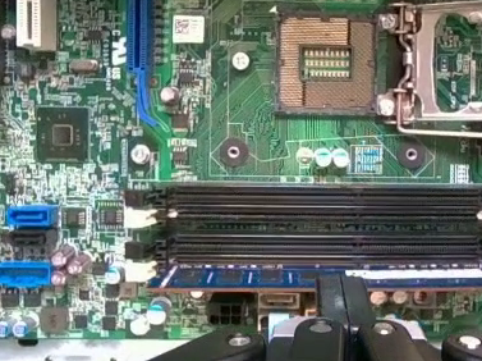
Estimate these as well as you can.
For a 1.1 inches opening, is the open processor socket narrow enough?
No.
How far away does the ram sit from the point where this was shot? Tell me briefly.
Looks like 7.8 inches.
